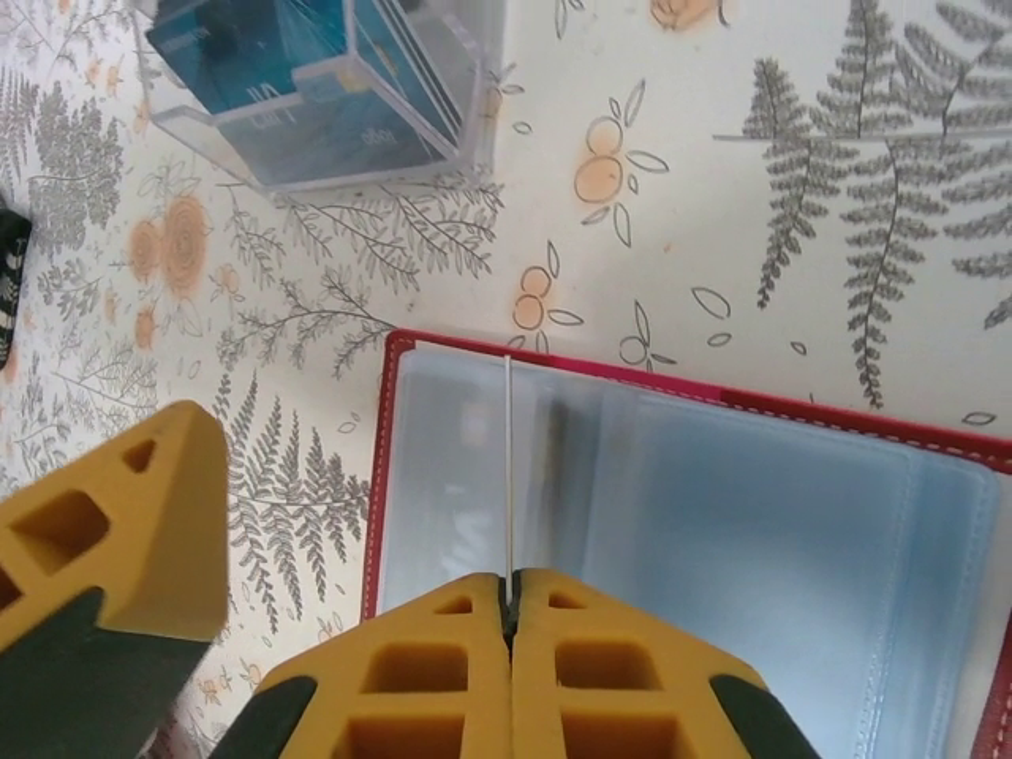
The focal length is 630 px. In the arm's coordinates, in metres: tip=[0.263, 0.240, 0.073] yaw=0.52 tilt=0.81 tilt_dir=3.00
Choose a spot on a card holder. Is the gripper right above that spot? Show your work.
Card holder: pixel (712, 506)
Spot straight below the gripper: (662, 537)
Error right in the image ≈ 0.011 m
Error up in the image ≈ 0.007 m
Image right, in the arm's axes = (cos(yaw), sin(yaw)) = (cos(0.52), sin(0.52)) = (0.868, 0.497)
Image up, in the arm's axes = (-sin(yaw), cos(yaw)) = (-0.497, 0.868)
Move = error right × image right + error up × image up = 0.011 × (0.868, 0.497) + 0.007 × (-0.497, 0.868) = (0.006, 0.012) m
New position = tip + move = (0.263, 0.240) + (0.006, 0.012) = (0.269, 0.252) m
Distance to move = √(0.006² + 0.012²) = 0.013 m
Lined up (within 0.02 m)? 0.013 < 0.02, so yes
